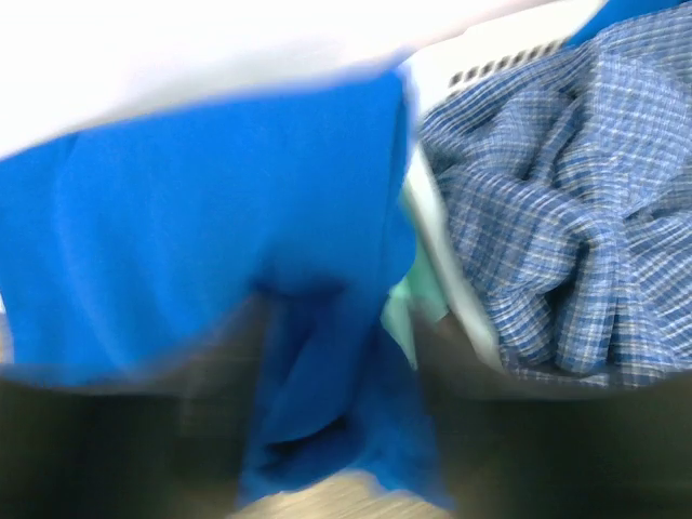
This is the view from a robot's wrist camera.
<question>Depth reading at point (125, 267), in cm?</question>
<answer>18.9cm</answer>
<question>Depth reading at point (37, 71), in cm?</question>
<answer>17.7cm</answer>
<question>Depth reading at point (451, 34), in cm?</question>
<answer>25.0cm</answer>
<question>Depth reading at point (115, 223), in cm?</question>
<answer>19.2cm</answer>
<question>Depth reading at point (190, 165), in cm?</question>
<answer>18.7cm</answer>
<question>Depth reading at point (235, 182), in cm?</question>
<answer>18.2cm</answer>
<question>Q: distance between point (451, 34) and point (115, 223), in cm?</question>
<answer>21.3cm</answer>
